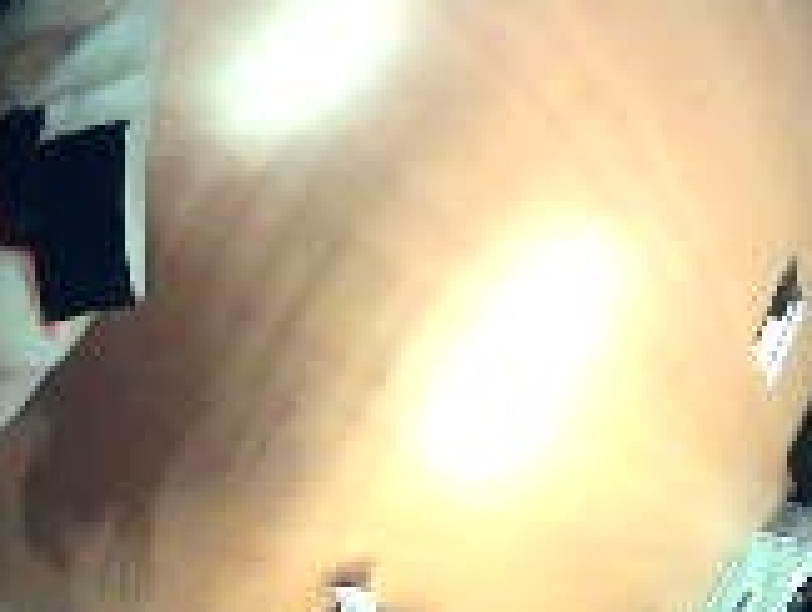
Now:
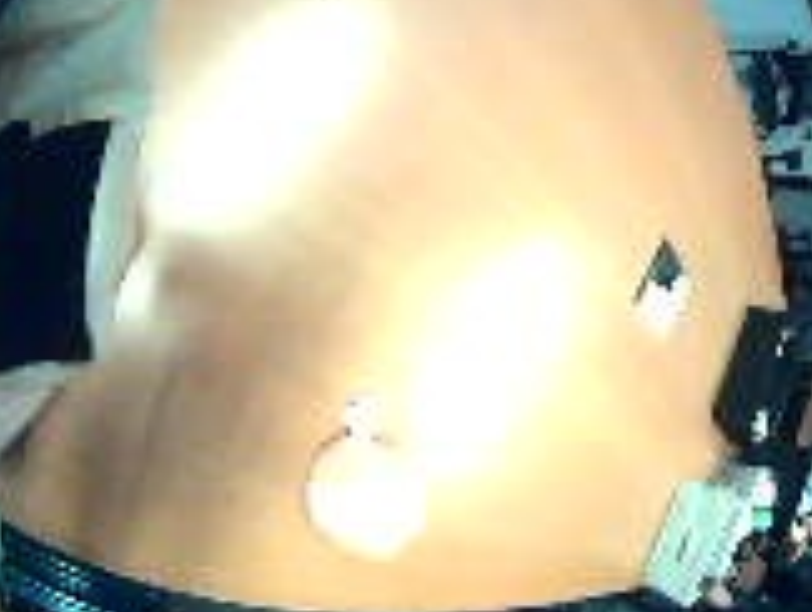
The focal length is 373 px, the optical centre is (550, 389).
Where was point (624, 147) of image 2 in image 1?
[767, 124]
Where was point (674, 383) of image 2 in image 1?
[766, 427]
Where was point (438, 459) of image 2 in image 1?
[480, 607]
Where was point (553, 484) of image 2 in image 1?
[625, 584]
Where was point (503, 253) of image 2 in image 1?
[611, 281]
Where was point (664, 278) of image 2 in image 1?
[778, 313]
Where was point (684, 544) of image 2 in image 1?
[742, 602]
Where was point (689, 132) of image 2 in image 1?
out of view
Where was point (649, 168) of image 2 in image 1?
[788, 157]
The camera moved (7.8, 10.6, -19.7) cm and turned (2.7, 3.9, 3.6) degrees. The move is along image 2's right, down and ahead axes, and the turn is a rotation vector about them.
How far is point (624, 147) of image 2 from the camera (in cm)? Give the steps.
Match in image 1: (767, 124)
Lens distortion: too large to triangulate
Depth ≈ 54.6 cm
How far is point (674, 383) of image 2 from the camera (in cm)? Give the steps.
Match in image 1: (766, 427)
Lens distortion: too large to triangulate
Depth ≈ 87.5 cm
